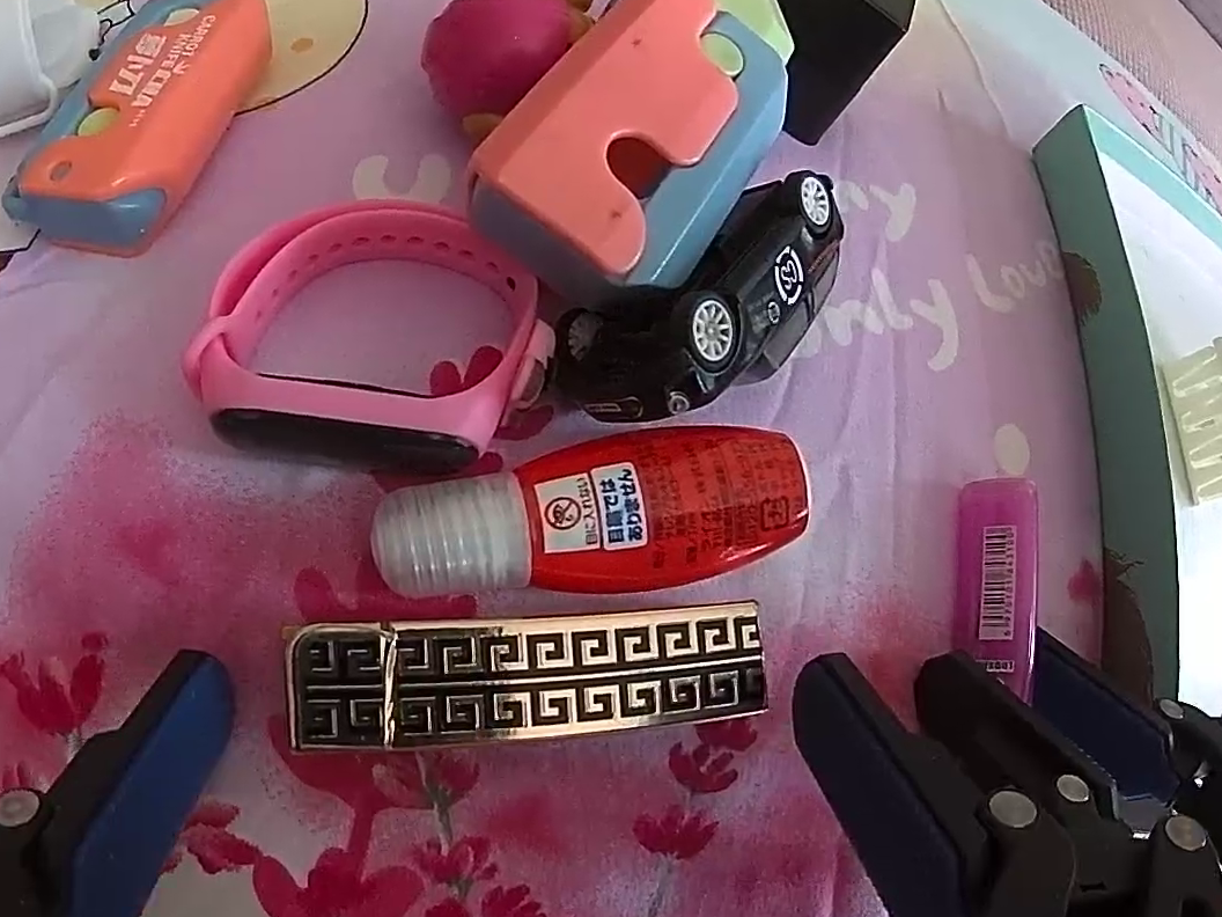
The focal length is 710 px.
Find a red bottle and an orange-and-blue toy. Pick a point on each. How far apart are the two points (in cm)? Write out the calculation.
Red bottle: at (648, 508), depth ≈ 11.3 cm
Orange-and-blue toy: at (127, 144), depth ≈ 11.4 cm
Difference across the image ≈ 11.9 cm
Depth difference = 11.4 − 11.3 = 0.1 cm
Distance = √(difference across the image² + depth difference²) = √(11.9² + 0.1²) = 11.9 cm
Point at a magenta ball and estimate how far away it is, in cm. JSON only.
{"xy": [487, 49], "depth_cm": 12.3}
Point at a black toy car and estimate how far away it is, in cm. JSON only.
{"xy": [648, 358], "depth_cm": 11.0}
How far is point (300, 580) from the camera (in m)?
0.116
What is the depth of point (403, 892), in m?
0.102
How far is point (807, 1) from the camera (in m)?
0.134
